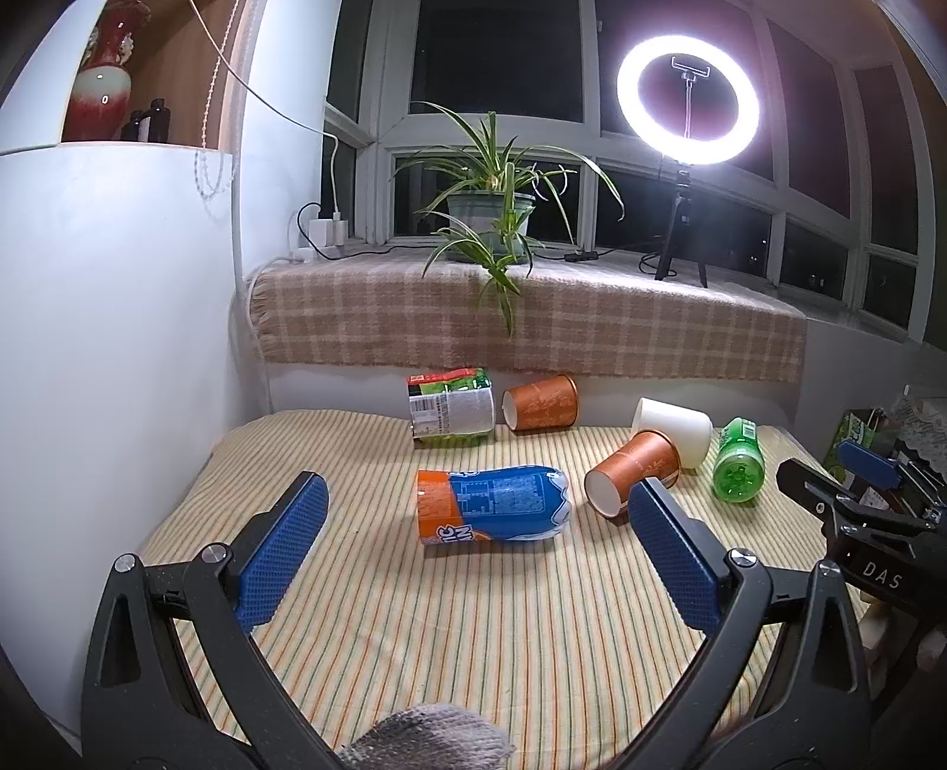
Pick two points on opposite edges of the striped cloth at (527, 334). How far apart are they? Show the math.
Real size ≈ 13.1 cm
Opposite edges: (526, 371), (530, 274)
Size in the image = √((530 − 526)² + (371 − 274)²) = 97 px
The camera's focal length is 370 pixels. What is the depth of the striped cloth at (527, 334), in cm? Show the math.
Distance = focal length × real size / size in the image = 370 × 13.1 / 97 = 50.0 cm
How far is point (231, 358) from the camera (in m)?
0.455
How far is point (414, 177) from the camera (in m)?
1.091
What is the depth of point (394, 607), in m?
0.225
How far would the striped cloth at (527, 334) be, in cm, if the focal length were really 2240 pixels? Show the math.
Distance = focal length × real size / size in the image = 2240 × 13.1 / 97 = 302.5 cm
